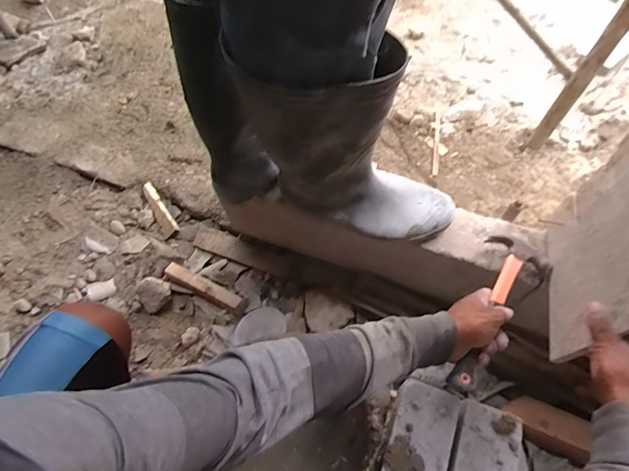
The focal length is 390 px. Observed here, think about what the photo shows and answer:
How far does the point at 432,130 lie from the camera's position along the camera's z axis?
1.098m

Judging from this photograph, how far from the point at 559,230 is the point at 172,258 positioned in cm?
76.4

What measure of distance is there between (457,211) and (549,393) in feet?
1.242

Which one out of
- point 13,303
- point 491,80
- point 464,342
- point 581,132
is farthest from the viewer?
point 491,80

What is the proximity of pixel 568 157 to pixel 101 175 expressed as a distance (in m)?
1.238

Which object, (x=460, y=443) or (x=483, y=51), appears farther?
(x=483, y=51)

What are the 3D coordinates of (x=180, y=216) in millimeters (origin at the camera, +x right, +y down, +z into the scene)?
(-332, -46, 959)

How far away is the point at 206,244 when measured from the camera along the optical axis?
0.920 m

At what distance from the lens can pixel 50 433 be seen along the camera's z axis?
22.7 centimetres

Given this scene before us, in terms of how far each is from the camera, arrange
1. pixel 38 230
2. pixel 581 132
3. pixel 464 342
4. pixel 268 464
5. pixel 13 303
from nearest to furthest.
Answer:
pixel 464 342
pixel 268 464
pixel 13 303
pixel 38 230
pixel 581 132

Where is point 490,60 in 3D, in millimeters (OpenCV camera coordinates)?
(568, -565, 1254)

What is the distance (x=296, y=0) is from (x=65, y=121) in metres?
1.120

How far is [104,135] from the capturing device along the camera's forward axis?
3.516 feet

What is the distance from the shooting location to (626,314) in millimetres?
400

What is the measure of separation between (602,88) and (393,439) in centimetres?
118.5

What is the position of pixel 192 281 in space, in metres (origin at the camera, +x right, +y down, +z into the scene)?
(-0.269, 0.101, 0.855)

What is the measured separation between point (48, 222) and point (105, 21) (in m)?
0.898

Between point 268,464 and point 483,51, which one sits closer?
point 268,464

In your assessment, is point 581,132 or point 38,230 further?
point 581,132

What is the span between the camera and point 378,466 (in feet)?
1.668

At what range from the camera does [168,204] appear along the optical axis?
0.971 meters

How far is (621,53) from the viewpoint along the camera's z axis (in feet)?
3.924

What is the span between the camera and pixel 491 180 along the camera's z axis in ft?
3.341
